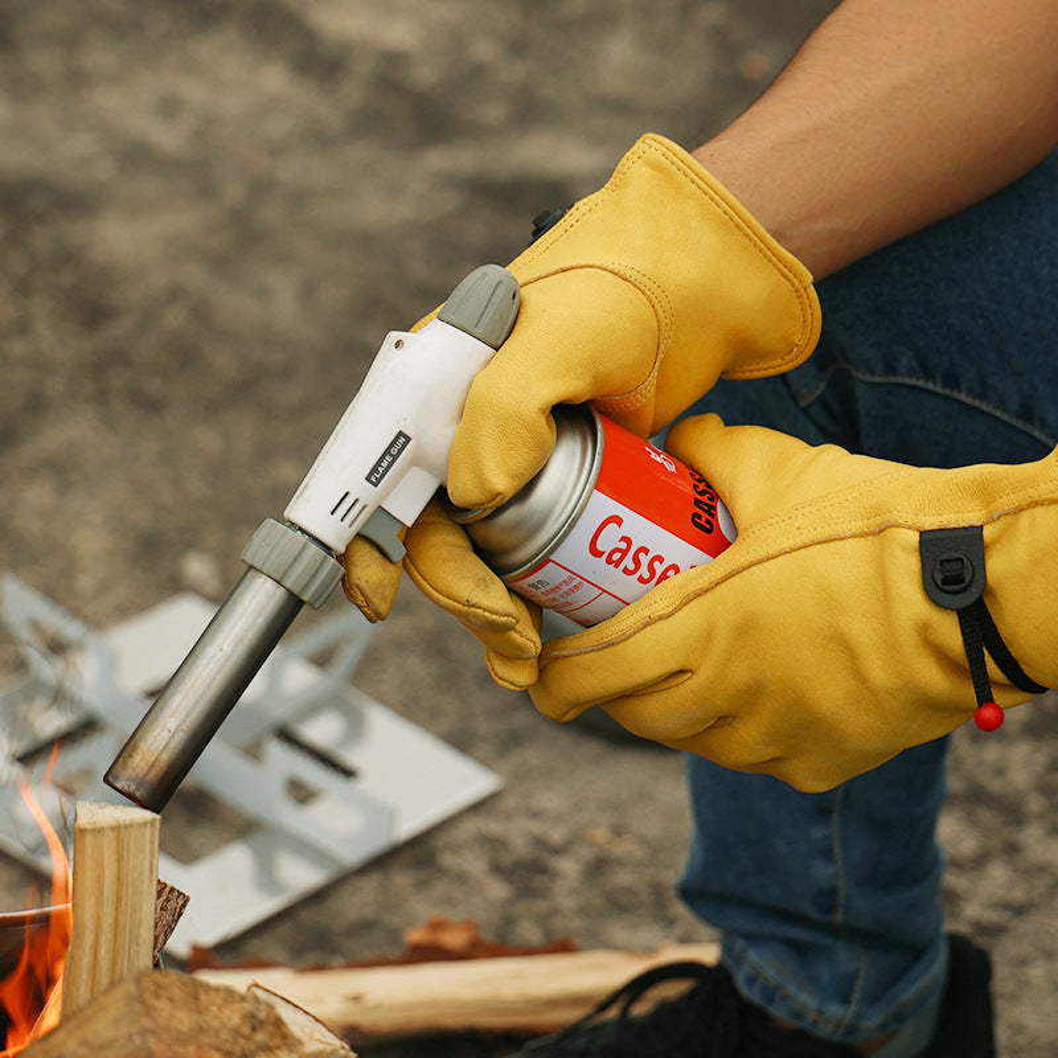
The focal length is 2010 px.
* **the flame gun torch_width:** 1.4 inches
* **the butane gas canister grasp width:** 2.5 inches
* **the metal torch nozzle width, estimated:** 0.7 inches
